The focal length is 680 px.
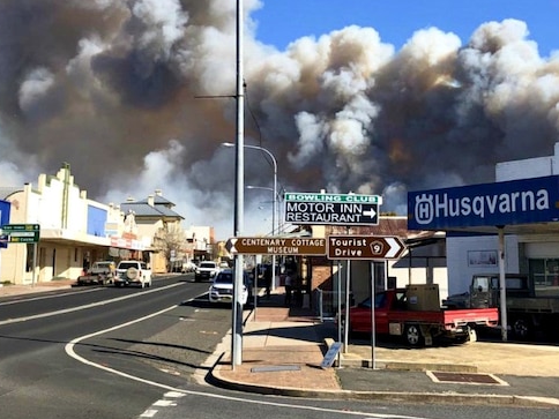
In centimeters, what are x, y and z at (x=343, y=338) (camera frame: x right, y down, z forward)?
(155, 310, 1629)

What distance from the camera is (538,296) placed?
1783cm

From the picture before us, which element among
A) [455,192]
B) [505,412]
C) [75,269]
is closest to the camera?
[505,412]

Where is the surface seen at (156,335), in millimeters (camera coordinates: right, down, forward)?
(-3100, 3182, 17444)

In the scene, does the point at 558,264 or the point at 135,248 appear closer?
the point at 558,264

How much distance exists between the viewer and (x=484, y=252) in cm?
2153

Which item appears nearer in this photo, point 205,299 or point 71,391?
point 71,391

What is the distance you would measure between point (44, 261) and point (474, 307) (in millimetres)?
39782

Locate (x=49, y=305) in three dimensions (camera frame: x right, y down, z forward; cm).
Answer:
(-895, 372, 2700)

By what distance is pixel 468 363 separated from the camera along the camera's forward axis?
507 inches

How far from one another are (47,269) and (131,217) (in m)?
25.6

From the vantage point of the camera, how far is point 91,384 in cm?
1000

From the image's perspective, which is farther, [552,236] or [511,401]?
[552,236]

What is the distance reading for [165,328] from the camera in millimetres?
19380

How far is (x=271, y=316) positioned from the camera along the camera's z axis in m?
24.2

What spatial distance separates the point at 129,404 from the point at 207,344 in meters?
7.55

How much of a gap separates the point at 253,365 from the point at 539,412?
532 centimetres

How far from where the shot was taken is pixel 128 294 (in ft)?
118

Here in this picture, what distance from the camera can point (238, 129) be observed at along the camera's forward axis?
12645mm

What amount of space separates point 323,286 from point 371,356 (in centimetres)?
1670

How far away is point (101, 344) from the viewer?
15.1m

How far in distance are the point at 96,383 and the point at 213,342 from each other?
6687 mm

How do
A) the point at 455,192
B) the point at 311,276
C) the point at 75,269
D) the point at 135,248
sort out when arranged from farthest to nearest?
1. the point at 135,248
2. the point at 75,269
3. the point at 311,276
4. the point at 455,192
